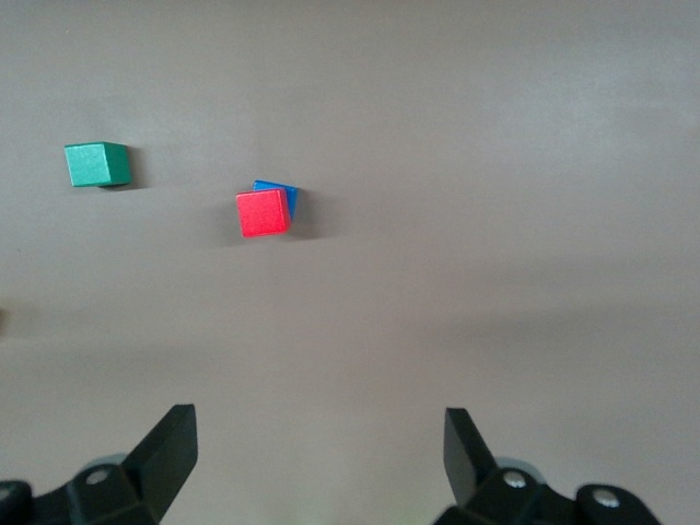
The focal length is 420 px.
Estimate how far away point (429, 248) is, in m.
0.578
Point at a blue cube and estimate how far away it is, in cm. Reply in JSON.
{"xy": [293, 200], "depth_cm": 53.4}
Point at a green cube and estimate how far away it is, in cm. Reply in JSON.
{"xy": [96, 164], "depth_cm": 50.3}
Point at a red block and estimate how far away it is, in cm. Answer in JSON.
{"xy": [264, 213], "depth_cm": 47.6}
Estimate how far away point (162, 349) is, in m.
0.601
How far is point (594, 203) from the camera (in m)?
0.569
